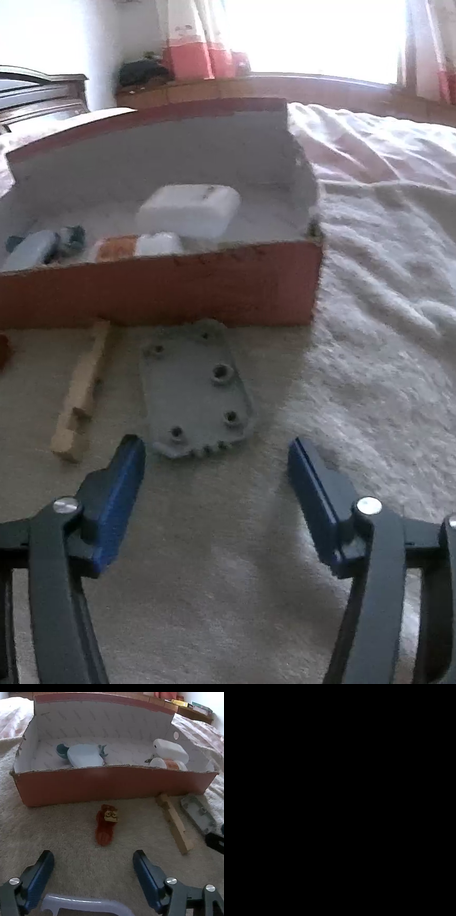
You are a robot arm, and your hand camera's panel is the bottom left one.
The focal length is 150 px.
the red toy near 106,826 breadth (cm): 1.7
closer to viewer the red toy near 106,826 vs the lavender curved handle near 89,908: lavender curved handle
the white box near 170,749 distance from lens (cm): 16.9
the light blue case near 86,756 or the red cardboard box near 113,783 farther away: light blue case
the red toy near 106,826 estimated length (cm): 4.1
